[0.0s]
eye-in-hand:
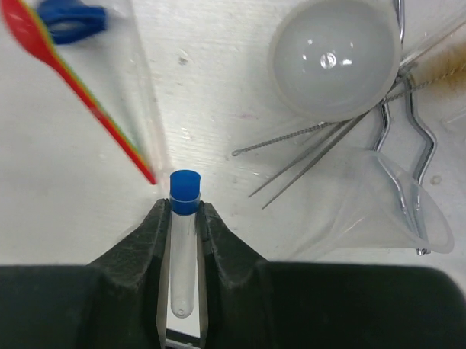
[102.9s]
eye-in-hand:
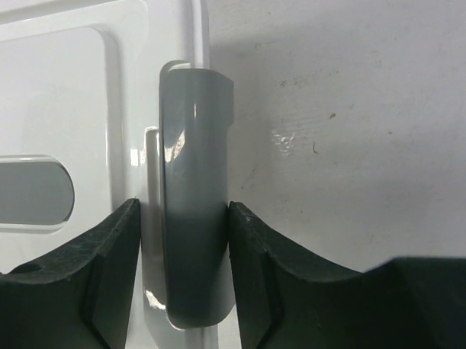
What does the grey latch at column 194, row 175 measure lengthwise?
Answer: about 105 mm
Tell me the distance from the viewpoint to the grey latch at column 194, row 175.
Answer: about 132 mm
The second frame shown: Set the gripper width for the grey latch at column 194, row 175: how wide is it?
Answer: about 28 mm
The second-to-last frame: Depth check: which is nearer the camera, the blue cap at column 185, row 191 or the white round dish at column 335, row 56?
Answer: the blue cap
